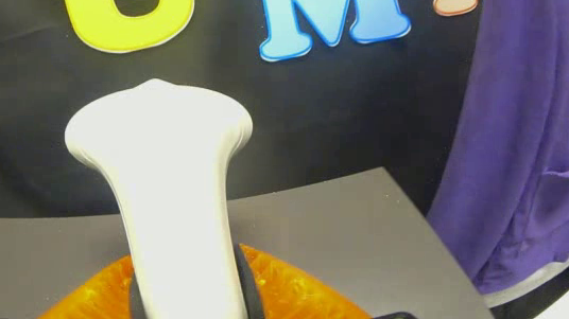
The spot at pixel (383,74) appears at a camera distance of 795 millimetres.
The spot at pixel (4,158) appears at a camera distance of 613 millimetres.
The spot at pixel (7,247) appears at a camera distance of 260 millimetres.
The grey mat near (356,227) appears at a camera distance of 302 millimetres.
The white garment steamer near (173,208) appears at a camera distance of 120 millimetres.
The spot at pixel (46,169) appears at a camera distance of 673 millimetres.
